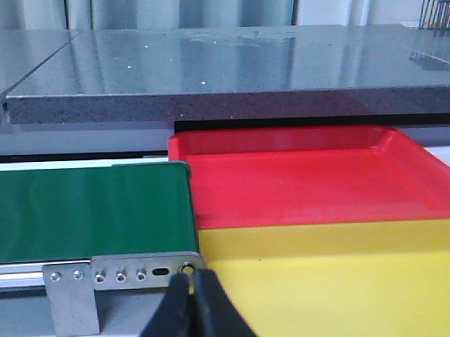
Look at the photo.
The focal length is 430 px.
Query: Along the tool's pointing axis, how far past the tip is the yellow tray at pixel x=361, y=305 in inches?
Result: About 7.8 inches.
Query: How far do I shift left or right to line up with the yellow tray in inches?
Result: Maybe 5.3 inches to the right.
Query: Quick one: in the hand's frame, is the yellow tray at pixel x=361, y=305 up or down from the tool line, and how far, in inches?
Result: It's 5.5 inches down in the gripper's frame.
